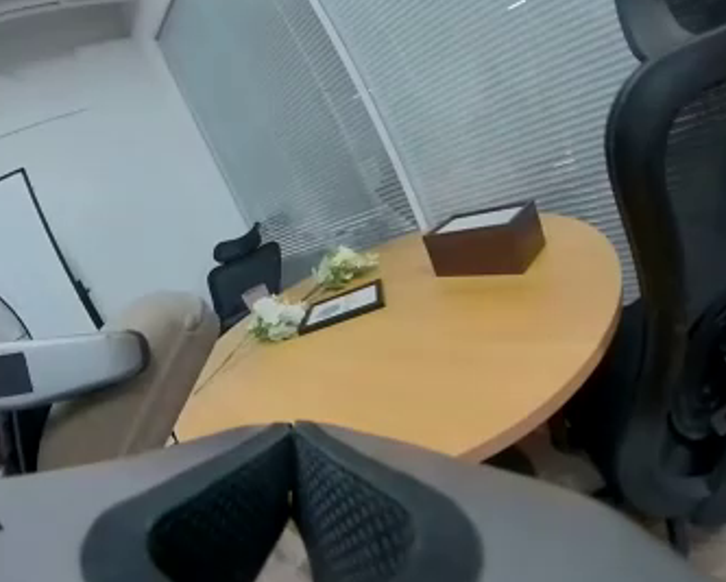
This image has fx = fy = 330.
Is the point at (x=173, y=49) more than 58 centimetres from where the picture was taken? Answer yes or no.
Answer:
yes
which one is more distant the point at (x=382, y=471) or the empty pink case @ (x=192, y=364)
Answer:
not in the image
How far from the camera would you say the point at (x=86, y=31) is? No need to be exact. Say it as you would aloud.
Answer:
one hundred twenty-four centimetres
